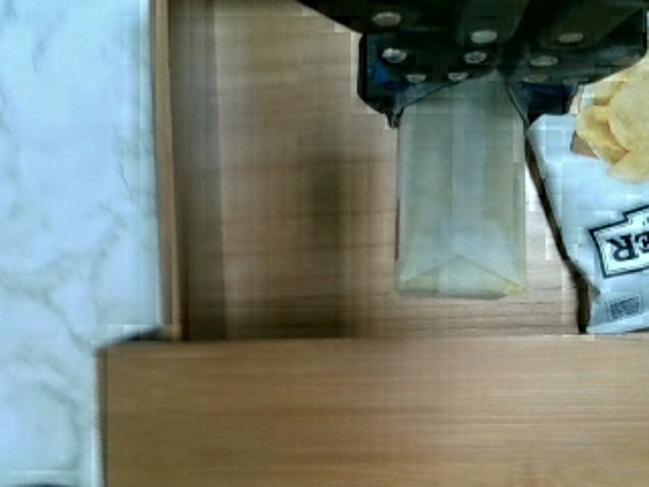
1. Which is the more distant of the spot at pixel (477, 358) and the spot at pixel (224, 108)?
The spot at pixel (224, 108) is deeper.
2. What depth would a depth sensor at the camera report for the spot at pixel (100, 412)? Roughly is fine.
It's 26 centimeters away.
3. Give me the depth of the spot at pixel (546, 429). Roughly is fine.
Roughly 25 centimeters from the viewpoint.
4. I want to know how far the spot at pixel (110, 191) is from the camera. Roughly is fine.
Roughly 39 centimeters from the viewpoint.
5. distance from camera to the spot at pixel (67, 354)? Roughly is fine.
It's 40 centimeters away.
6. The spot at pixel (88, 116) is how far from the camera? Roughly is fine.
Somewhere near 39 centimeters.
